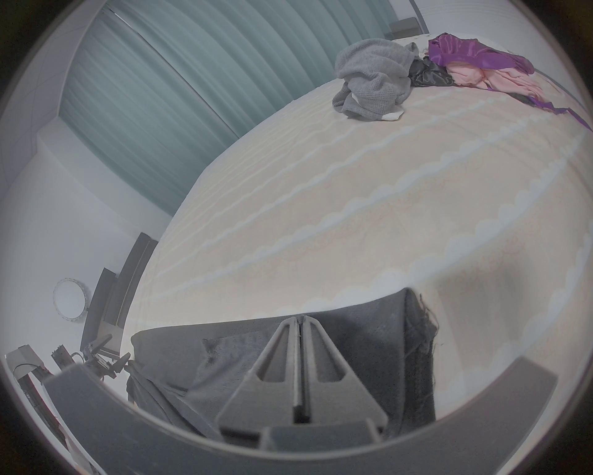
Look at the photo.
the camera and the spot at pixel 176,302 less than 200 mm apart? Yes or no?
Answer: no
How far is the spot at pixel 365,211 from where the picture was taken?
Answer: about 135 mm
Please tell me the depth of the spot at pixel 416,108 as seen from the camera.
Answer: about 171 mm
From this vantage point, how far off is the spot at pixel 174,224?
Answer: about 647 mm
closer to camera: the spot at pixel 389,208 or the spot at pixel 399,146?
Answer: the spot at pixel 389,208
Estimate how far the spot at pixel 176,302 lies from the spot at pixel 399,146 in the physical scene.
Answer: about 421 mm
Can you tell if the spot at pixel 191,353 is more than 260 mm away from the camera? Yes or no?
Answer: no
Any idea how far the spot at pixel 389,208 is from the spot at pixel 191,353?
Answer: about 254 mm
